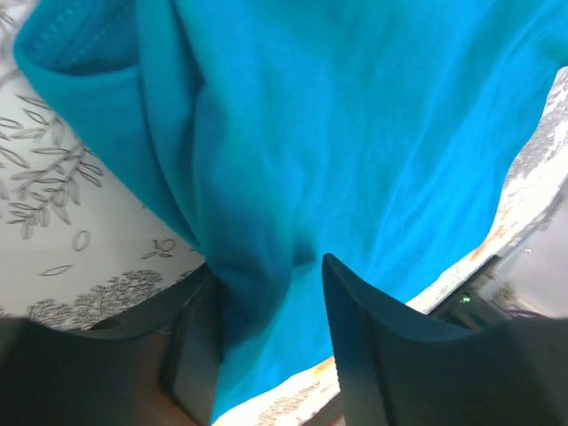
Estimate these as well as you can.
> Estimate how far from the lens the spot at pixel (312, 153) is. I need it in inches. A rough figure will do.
The range from the camera to the spot at pixel (312, 153) is 5 inches.
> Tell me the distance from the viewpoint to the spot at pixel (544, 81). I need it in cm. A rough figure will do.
The estimated depth of the spot at pixel (544, 81) from the camera is 24 centimeters.
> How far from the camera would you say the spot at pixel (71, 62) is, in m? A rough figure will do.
The depth of the spot at pixel (71, 62) is 0.08 meters.
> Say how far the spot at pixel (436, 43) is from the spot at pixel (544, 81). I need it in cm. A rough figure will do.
The Euclidean distance from the spot at pixel (436, 43) to the spot at pixel (544, 81) measures 15 centimeters.
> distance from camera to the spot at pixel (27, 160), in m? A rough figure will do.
Along the camera's viewing axis, the spot at pixel (27, 160) is 0.09 meters out.
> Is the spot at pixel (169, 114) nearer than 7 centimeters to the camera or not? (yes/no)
no
